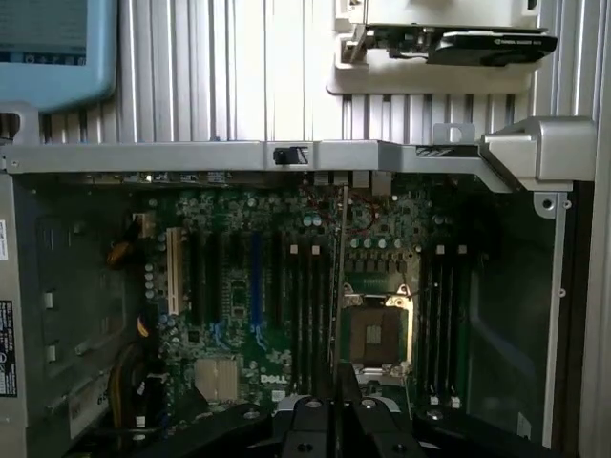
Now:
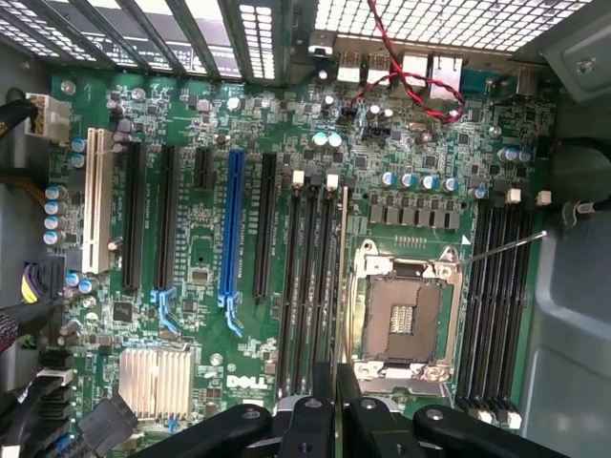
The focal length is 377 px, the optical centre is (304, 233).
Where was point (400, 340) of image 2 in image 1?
[373, 348]
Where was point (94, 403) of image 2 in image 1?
[181, 393]
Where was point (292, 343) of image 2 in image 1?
[301, 353]
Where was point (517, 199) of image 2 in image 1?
[442, 252]
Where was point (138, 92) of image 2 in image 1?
[193, 201]
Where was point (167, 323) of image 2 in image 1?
[221, 343]
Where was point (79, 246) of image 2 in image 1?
[165, 297]
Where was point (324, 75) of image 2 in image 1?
[306, 182]
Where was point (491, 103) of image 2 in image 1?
[424, 185]
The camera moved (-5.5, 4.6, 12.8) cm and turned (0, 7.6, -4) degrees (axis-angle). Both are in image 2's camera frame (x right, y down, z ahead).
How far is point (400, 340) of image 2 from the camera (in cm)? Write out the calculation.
Same point in image 1: (373, 348)
Lens distortion: small
Corrected for the turn = (373, 348) rotated by (0, -7.6, 4) degrees = (314, 349)
Shift in x = 314 - 400 = -86 px
Pixels from centre = 314 - 304 = 10 px
Depth = (focal length * move right - pixels from centre * move ahead) / shift = (377 * (-5.5) - 10 * 12.8) / (-86) = (-2073.5 - 128) / (-86) = -2201.5 / (-86) = 25.6 cm
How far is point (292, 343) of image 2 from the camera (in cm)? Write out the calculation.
Same point in image 1: (301, 353)
Lens distortion: small
Corrected for the turn = (301, 353) rotated by (0, -7.6, 4) degrees = (242, 352)
Shift in x = 242 - 292 = -50 px
Pixels from centre = 242 - 304 = -62 px
Depth = (focal length * move right - pixels from centre * move ahead) / shift = (377 * (-5.5) - (-62) * 12.8) / (-50) = (-2073.5 - (-793.6)) / (-50) = -1279.9 / (-50) = 25.6 cm
